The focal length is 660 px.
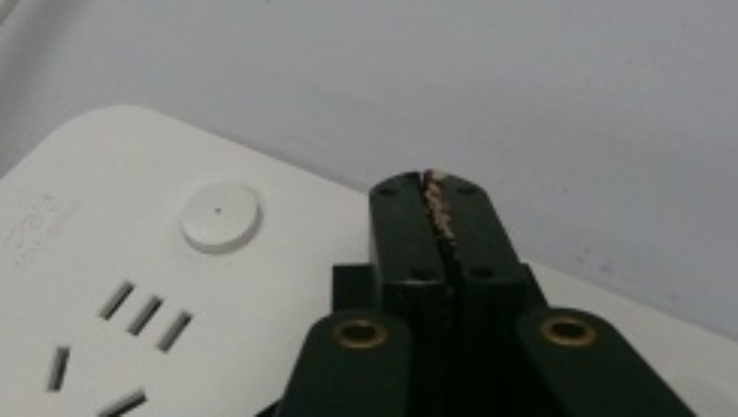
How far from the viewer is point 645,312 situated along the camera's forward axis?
0.11 meters

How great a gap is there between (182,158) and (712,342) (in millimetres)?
99

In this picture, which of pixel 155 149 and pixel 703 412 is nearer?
pixel 703 412

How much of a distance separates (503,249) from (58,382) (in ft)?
0.24

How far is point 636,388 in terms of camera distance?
6.4cm

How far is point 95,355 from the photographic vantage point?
0.11 metres

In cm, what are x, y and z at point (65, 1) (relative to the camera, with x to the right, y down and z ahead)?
(-9.9, -6.7, 21.4)

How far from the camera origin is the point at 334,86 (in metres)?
0.18

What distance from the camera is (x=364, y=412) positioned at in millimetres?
62

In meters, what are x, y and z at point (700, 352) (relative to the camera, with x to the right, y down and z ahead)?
(0.052, 0.022, 0.102)

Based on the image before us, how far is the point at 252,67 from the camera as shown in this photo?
19.0 cm

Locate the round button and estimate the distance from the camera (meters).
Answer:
(222, 219), 0.118 meters

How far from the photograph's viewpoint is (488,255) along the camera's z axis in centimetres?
8.4

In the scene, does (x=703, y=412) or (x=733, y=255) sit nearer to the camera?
(x=703, y=412)

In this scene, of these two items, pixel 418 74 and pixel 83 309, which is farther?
pixel 418 74

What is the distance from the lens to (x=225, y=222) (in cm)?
11.8

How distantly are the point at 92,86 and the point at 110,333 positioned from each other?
10.4cm

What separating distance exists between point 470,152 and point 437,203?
0.238 feet
